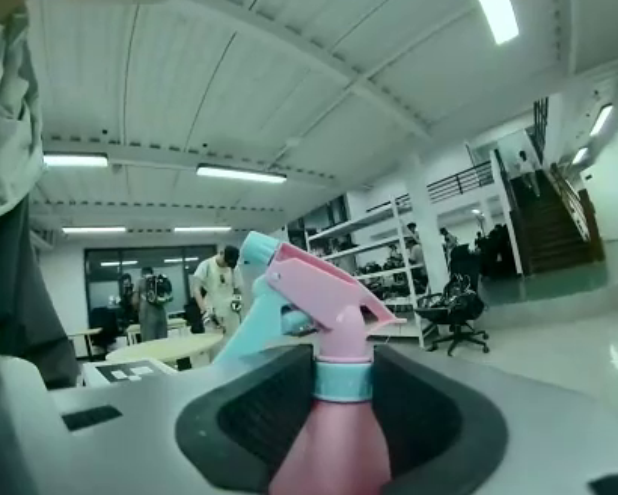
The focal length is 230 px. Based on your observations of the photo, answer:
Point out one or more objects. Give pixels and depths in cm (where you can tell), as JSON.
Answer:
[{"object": "trigger nozzle", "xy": [303, 289]}, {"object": "teal collar", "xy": [341, 379], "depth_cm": 9.7}]

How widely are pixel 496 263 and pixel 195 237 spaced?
5989 mm

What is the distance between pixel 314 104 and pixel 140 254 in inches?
176.65

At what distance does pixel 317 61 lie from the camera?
4.629 ft

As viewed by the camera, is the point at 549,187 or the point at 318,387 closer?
the point at 318,387

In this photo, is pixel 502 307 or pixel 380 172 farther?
pixel 380 172

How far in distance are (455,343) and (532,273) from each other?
2.399 m

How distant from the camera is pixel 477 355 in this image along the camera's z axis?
1.771 metres

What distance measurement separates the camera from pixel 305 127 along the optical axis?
7.889 feet

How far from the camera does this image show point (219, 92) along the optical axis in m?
1.723

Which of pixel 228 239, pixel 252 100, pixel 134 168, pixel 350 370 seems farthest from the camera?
pixel 228 239

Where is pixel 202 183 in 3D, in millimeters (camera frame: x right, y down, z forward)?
(-1611, -942, 3249)

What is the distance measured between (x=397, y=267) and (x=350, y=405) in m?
2.888

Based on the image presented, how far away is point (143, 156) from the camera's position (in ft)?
7.335

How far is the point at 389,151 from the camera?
117.01 inches

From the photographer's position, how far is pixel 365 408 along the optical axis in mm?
94

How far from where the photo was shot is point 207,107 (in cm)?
187.3

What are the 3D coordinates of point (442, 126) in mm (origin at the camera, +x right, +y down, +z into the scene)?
(1639, -1525, 2328)
